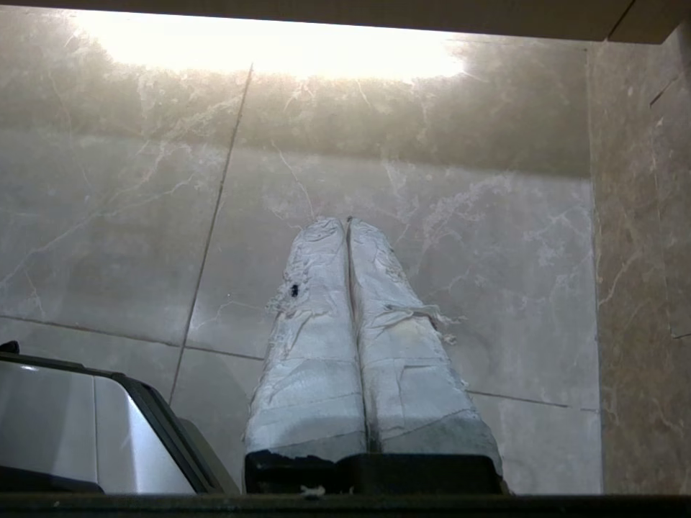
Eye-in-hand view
[INFO] pixel (261, 93) observed depth: 77.8 cm
[INFO] depth to pixel (49, 395): 39.0 cm
[INFO] pixel (599, 363)/pixel (679, 177) closer to camera: pixel (679, 177)
[INFO] distance camera to pixel (651, 70): 61.8 cm
[INFO] pixel (398, 212) distance from lens: 70.7 cm
[INFO] lens-to-pixel (487, 403) distance: 61.9 cm
